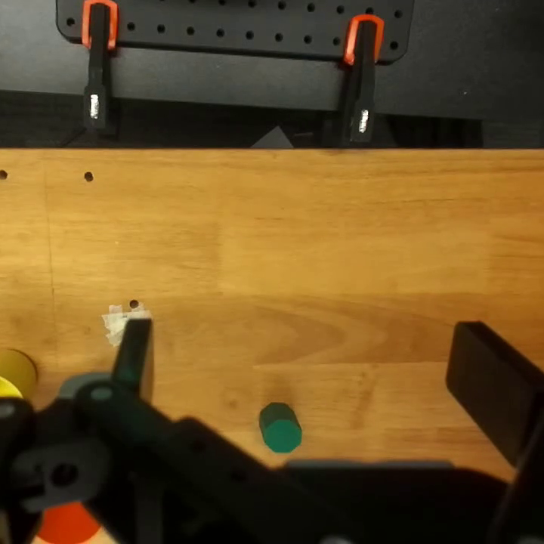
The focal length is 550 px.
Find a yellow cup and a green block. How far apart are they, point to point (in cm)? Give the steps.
Yellow cup: at (0, 376), depth ≈ 49.6 cm
Green block: at (279, 420), depth ≈ 55.3 cm
Offset across the image ≈ 26.4 cm
Depth offset = 55.3 − 49.6 = 5.7 cm
Total distance = √(offset across the image² + depth offset²) = √(26.4² + 5.7²) = 27.0 cm
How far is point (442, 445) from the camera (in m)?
0.61
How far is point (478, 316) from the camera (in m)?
0.57
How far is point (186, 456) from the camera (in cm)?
8.9
